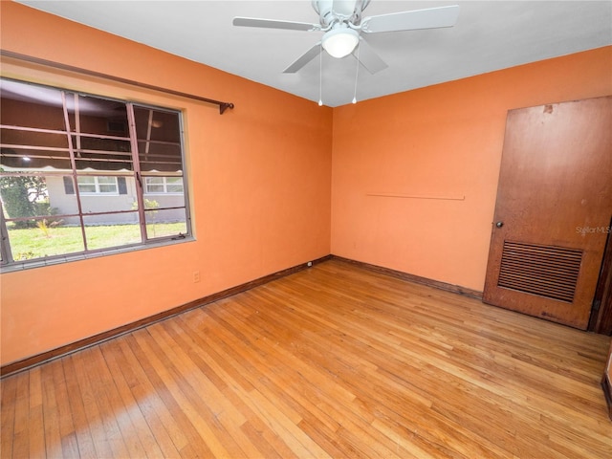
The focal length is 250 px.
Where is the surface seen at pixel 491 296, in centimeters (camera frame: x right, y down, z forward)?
(212, 77, 287)

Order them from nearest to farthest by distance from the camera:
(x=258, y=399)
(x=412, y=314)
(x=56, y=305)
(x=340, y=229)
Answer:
(x=258, y=399) → (x=56, y=305) → (x=412, y=314) → (x=340, y=229)

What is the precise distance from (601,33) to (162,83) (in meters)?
3.70

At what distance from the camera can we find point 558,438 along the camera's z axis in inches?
56.0

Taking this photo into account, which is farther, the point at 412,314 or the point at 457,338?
the point at 412,314

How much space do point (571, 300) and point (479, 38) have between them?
8.40 feet

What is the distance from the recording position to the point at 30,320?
1.91 meters

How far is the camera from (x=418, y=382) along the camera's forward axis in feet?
5.98

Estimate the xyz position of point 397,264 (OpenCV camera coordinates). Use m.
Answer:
(1.34, 0.51, 3.71)

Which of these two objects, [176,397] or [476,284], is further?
[476,284]

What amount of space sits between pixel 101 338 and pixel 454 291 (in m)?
3.84

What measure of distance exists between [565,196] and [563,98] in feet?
3.04

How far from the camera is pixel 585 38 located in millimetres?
2057

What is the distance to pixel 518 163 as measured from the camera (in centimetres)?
257

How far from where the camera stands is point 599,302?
2.34 meters

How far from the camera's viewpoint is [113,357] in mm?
2059

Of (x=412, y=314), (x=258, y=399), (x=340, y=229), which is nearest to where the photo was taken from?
(x=258, y=399)

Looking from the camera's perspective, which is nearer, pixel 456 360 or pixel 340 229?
pixel 456 360

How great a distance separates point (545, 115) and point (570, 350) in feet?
6.98

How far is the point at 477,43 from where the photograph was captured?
2.15 m

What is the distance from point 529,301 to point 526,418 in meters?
1.55

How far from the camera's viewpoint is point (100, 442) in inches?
55.3

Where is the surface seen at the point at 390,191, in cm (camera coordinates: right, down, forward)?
(123, -55, 365)
